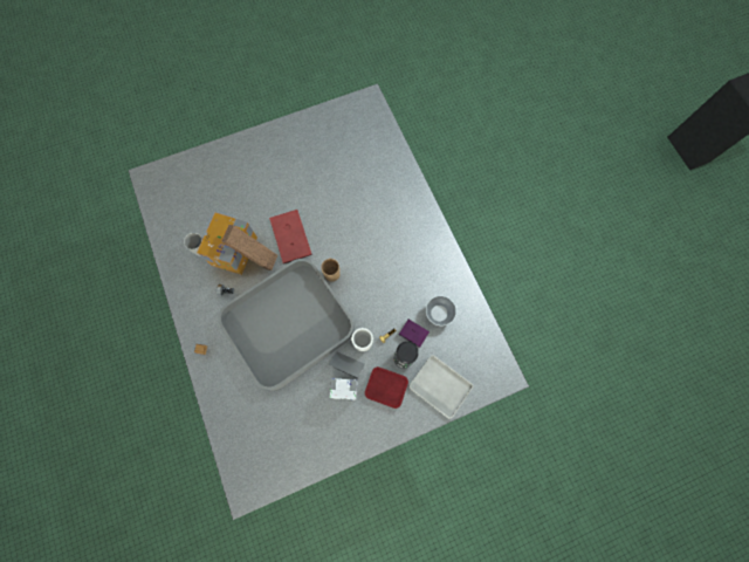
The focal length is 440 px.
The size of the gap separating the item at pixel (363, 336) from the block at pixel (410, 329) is 7.1 cm.
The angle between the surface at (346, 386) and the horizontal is 0 deg.
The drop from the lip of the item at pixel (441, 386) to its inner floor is 1.0 cm.
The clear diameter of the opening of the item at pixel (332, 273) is 4.4 cm.
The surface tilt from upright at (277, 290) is 90 deg.
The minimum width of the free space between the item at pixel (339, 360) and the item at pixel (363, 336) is 2.5 cm.
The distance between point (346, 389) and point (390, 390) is 13.6 cm.
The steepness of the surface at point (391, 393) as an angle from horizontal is 0 deg.
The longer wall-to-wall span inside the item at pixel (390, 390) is 8.5 cm.
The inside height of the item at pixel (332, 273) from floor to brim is 6.3 cm.
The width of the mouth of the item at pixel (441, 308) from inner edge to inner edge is 7.8 cm.
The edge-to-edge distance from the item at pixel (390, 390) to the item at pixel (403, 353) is 1.7 cm.
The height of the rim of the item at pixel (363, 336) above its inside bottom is 6.2 cm.
